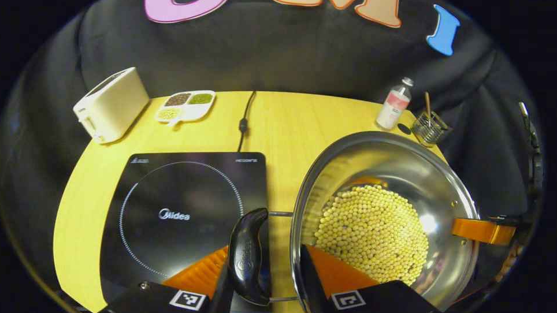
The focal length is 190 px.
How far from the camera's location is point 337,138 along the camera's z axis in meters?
0.427

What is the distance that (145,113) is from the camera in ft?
1.483

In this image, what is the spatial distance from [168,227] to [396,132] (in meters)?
0.599

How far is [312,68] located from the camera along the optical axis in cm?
48.3

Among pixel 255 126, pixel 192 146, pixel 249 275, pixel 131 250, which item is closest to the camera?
pixel 249 275

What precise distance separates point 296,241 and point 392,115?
46.5cm

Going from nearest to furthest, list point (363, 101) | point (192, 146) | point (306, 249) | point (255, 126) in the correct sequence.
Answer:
point (306, 249) → point (192, 146) → point (255, 126) → point (363, 101)

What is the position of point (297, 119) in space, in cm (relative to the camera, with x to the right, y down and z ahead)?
(5.0, -11.0, 46.6)

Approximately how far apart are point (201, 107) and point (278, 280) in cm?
47.5

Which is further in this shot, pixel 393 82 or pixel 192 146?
pixel 393 82

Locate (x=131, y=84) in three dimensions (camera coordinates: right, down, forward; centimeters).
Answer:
(-40.4, -24.5, 35.8)

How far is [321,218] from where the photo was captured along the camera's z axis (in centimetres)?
19.2

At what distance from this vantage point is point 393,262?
15.3cm

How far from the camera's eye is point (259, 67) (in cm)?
47.4

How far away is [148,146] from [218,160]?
0.225 metres

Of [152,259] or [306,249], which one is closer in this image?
[306,249]

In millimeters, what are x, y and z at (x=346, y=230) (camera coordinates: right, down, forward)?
(78, 92, 183)

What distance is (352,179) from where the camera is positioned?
21.7 cm

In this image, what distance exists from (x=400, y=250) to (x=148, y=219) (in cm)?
33.8

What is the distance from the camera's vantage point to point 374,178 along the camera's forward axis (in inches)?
8.85

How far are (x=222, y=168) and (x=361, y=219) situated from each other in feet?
0.699

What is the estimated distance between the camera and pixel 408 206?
0.690ft

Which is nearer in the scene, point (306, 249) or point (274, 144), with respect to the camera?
point (306, 249)
